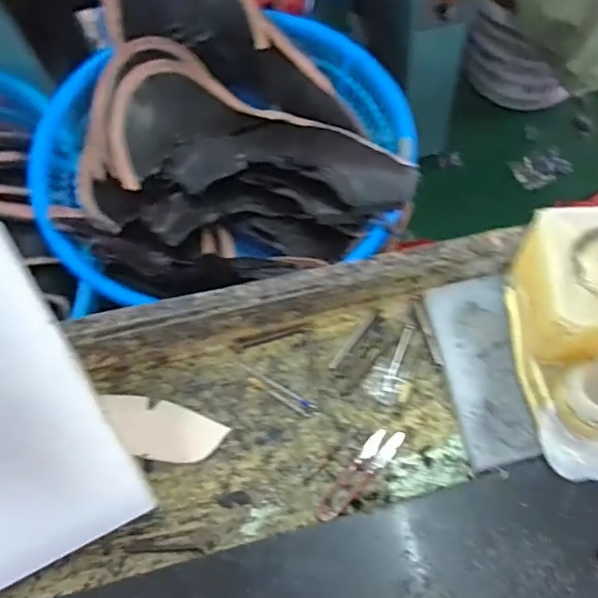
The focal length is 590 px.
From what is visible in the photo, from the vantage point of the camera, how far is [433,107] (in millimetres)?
1402

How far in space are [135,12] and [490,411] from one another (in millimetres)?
792

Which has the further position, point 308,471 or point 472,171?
point 472,171

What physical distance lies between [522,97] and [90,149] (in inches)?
43.65

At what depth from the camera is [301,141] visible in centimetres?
92.7

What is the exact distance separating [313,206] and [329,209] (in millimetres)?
23

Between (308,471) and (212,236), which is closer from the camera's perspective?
(308,471)

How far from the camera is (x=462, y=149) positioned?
1597mm

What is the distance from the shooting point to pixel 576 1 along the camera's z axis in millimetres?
1218

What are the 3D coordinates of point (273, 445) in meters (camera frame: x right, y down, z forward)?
(-0.026, 0.152, 0.601)

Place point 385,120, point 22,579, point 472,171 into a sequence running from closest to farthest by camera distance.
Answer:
point 22,579 < point 385,120 < point 472,171

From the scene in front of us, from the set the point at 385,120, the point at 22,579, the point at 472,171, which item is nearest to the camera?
the point at 22,579

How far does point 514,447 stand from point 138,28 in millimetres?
830

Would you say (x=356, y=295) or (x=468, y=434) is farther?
(x=356, y=295)

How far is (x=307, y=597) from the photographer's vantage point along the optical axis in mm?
497

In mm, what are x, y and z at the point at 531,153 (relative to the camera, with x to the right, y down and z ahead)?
(621, -377, 1585)

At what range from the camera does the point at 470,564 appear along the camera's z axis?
49.5 centimetres

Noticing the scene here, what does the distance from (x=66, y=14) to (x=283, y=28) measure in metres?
0.644

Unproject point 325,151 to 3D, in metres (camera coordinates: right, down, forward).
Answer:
(0.043, -0.205, 0.902)

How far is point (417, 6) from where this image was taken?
1.229m

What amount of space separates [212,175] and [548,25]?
0.805 meters

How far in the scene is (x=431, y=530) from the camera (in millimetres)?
510

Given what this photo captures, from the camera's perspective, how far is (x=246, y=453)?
1.969 feet
